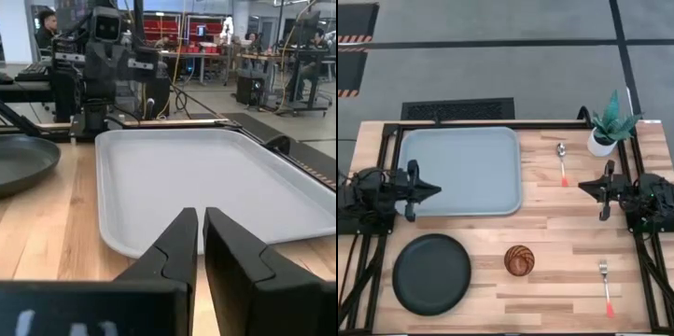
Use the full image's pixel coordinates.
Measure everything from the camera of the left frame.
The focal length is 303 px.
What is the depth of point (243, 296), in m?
0.06
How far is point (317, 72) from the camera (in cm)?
435.3
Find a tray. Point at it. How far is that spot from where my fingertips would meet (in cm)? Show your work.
Where the fingertips would meet: pixel (200, 222), depth ≈ 10.9 cm
Tray: pixel (216, 188), depth ≈ 49.3 cm
Forward = object depth - fingertip depth = 49.3 - 10.9 = 38.4 cm
Right of the fingertips ≈ 6.3 cm
Down from the fingertips ≈ 1.0 cm
Total distance = √(forward² + right² + down²) = √(38.4² + 6.3² + 1.0²) = 38.9 cm
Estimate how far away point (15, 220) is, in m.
0.40
